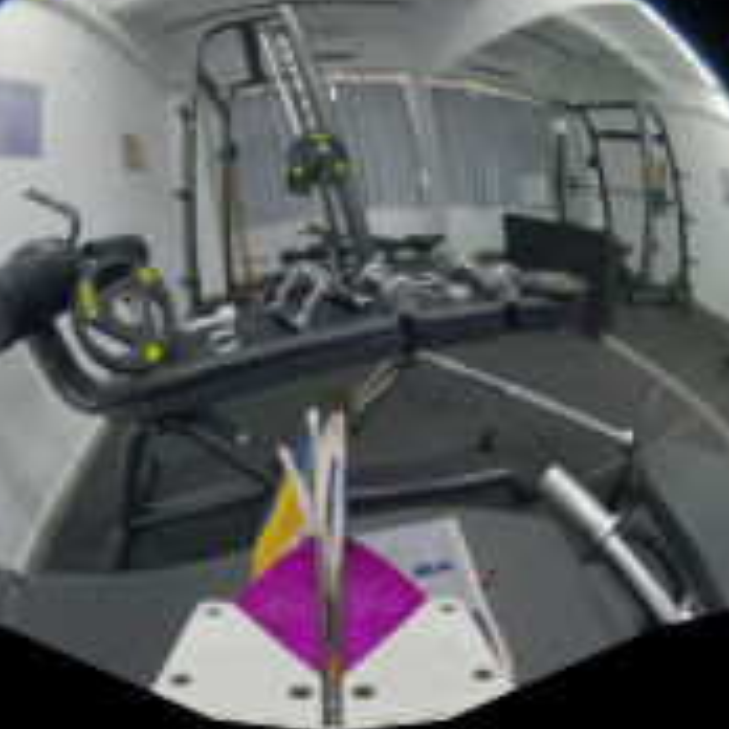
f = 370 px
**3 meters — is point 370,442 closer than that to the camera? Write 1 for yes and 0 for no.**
1

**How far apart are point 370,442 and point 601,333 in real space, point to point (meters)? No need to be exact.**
approx. 1.72 meters

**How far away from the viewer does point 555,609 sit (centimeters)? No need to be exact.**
approx. 24 centimeters

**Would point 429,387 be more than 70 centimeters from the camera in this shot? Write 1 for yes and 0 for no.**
1

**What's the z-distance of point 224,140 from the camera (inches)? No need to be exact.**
approx. 109 inches

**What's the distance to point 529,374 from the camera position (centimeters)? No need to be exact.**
approx. 171 centimeters

